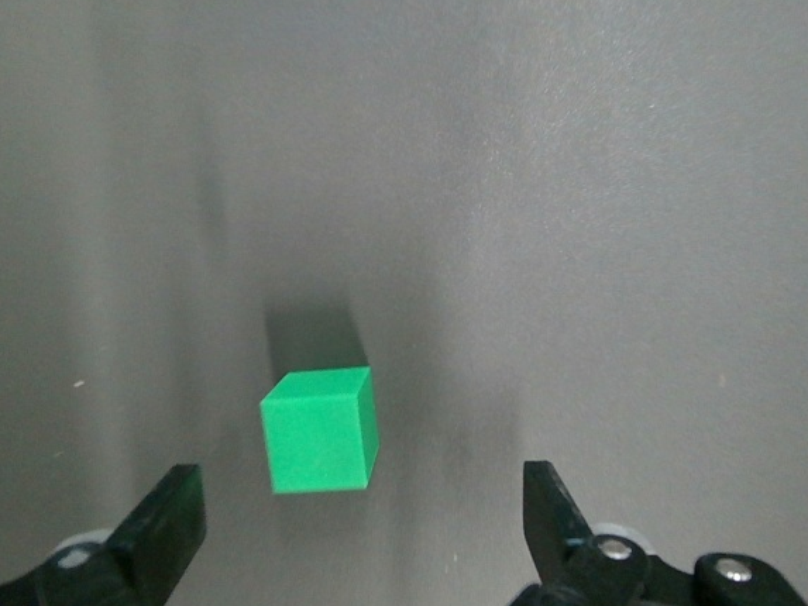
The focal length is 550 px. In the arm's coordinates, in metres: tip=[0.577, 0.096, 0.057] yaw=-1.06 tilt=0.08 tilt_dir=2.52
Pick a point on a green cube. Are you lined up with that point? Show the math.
Green cube: at (317, 413)
Going straight down, the gripper lands at: (379, 445)
Gap right in the image ≈ -0.019 m
Gap up in the image ≈ 0.017 m
Image right, in the arm's axes = (cos(yaw), sin(yaw)) = (cos(-1.06), sin(-1.06)) = (0.489, -0.872)
Image up, in the arm's axes = (-sin(yaw), cos(yaw)) = (0.872, 0.489)
Move = gap right * image right + gap up * image up = -0.019 * (0.489, -0.872) + 0.017 * (0.872, 0.489) = (0.006, 0.025) m
New position = tip + move = (0.577, 0.096) + (0.006, 0.025) = (0.583, 0.121) m
Distance to move = sqrt(0.006^2 + 0.025^2) = 0.026 m
Lined up (within 0.02 m)? 0.026 >= 0.02, so no
